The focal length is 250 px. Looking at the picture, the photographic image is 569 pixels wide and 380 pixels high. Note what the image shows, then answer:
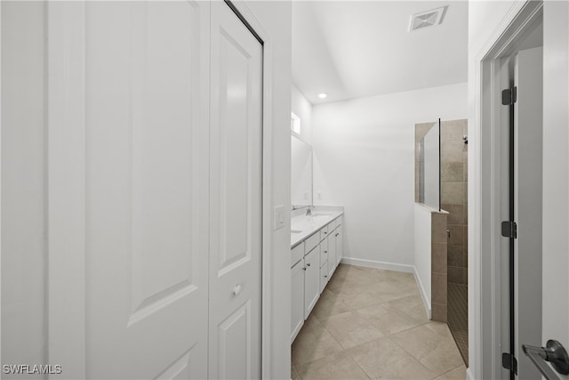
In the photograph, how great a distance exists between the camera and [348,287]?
315 centimetres

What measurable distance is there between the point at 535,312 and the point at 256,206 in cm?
149

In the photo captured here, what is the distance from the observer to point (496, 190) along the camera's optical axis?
1332 mm

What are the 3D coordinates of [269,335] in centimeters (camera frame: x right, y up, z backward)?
(-7, -71, -119)

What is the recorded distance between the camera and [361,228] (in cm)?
398

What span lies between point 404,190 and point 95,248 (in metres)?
3.89

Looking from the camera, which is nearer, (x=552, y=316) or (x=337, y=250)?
(x=552, y=316)

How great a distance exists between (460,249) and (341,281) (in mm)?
1580

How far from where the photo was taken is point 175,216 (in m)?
0.70

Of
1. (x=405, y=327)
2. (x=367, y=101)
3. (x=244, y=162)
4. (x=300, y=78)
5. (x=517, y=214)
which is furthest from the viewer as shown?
(x=367, y=101)

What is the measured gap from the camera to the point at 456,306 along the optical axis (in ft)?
8.50

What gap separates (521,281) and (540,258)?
15 centimetres

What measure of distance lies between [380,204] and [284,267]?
294 centimetres

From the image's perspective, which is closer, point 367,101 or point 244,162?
point 244,162

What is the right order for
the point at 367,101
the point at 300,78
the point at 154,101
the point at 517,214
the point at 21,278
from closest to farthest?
the point at 21,278 < the point at 154,101 < the point at 517,214 < the point at 300,78 < the point at 367,101

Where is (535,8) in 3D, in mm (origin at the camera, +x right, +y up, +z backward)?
(923, 667, -904)

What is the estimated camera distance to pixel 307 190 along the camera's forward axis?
392 centimetres

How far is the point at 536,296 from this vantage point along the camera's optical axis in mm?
1226

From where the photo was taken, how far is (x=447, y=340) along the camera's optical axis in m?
2.06

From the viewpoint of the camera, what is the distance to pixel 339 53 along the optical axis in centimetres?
270

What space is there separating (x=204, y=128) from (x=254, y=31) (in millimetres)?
590

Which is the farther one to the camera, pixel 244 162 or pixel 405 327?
pixel 405 327

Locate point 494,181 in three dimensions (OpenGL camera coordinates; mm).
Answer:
(1138, 48, -1331)
